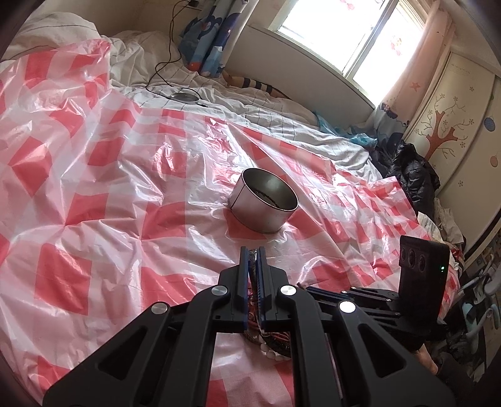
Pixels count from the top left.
<question>Exceeds 20 cm in width: the metal tin seen at (261,201)?
A. No
B. Yes</question>
<answer>A</answer>
<question>Give the depth of the red-checked plastic sheet seen at (117,219) relative to the camera.
A. 18.1 cm
B. 31.6 cm</question>
<answer>A</answer>
<question>Please tell me the depth of the metal tin seen at (261,201) as seen from the camera.
A. 45.3 cm
B. 24.9 cm</question>
<answer>B</answer>
<question>The red-checked plastic sheet seen at (117,219) to the metal tin seen at (261,201), how far?
A. 37.5 cm
B. 8.6 cm
C. 18.0 cm
D. 78.2 cm</question>
<answer>C</answer>
